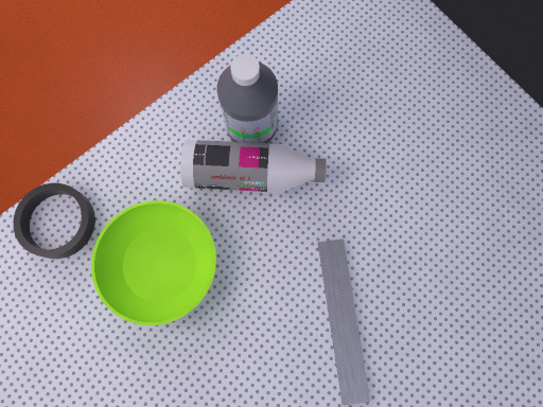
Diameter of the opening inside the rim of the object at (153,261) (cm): 14.1
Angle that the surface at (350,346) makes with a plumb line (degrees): 90
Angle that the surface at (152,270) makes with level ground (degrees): 0
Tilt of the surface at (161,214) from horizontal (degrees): 48
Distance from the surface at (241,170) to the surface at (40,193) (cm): 25.9
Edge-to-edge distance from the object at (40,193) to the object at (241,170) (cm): 12.2
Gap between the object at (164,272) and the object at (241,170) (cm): 2.5
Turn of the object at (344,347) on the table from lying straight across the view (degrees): 83
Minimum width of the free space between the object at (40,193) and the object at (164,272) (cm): 2.7
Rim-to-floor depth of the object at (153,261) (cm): 3.1
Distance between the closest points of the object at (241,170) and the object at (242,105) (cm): 0.5
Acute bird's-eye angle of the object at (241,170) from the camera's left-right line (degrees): 3
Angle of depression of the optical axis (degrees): 77
